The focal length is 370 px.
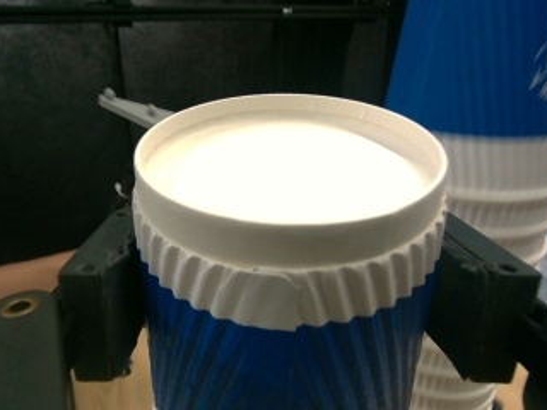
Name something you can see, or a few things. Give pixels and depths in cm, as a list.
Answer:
- ribbed blue-and-white paper cup (289,257): 5.6 cm

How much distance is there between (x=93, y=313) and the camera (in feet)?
0.218

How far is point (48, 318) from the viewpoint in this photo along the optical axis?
2.33 inches

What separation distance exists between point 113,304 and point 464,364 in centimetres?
7.1

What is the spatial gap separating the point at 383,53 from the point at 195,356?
160.2 centimetres

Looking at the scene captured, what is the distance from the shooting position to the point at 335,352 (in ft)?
0.202

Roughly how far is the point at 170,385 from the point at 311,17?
4.405 ft

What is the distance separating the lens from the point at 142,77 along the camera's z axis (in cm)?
112.7

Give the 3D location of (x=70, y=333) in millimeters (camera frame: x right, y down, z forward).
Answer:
(-37, 23, 64)

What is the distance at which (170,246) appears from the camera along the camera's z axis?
6.0 cm

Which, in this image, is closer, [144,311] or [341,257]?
[341,257]

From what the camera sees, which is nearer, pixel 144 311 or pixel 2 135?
pixel 144 311

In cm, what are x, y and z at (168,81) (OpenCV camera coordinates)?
(-33.7, -39.5, 116.1)

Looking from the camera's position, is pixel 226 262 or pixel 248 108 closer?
pixel 226 262

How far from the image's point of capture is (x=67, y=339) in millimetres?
63

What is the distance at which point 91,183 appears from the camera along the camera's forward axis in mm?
1151

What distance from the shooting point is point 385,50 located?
146.8 cm

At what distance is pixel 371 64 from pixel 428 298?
154.6cm
